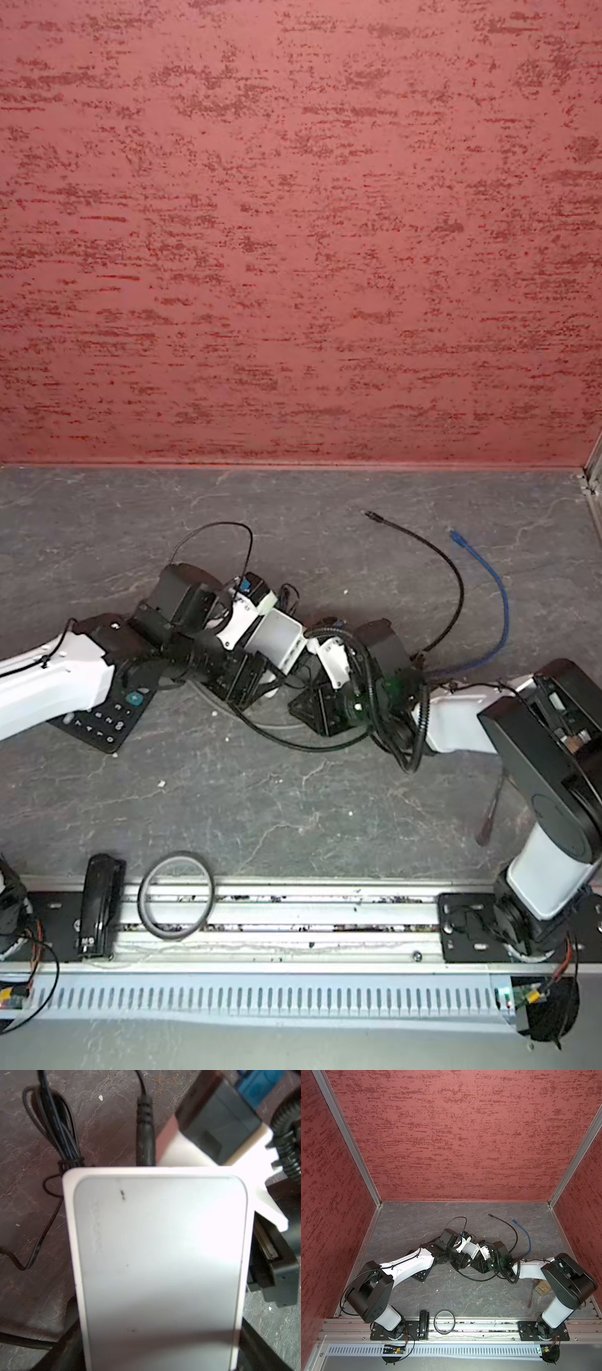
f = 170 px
Compute the depth of the black barrel plug seen at [145, 1135] in camera coordinates.
(A) 4.1cm
(B) 6.6cm
(B)
What is the depth value of the spot at pixel [249, 1136]?
(A) 7.5cm
(B) 3.9cm
(C) 2.1cm
(D) 14.4cm
(A)
How much distance separates the camera from the white switch seen at [155, 1253]?
(A) 6.5cm
(B) 10.0cm
(A)
Compute the depth of the spot at pixel [293, 1310] in camera coordinates.
(A) 2.8cm
(B) 11.6cm
(C) 5.7cm
(D) 23.6cm
(D)
checking depth order, the spot at pixel [140, 1195] or the spot at pixel [12, 1149] nearer the camera?
(A) the spot at pixel [140, 1195]
(B) the spot at pixel [12, 1149]
(A)
What is the range offset of the spot at pixel [85, 1129] behind the spot at pixel [189, 1281]?
(A) 13.8cm
(B) 6.8cm
(A)
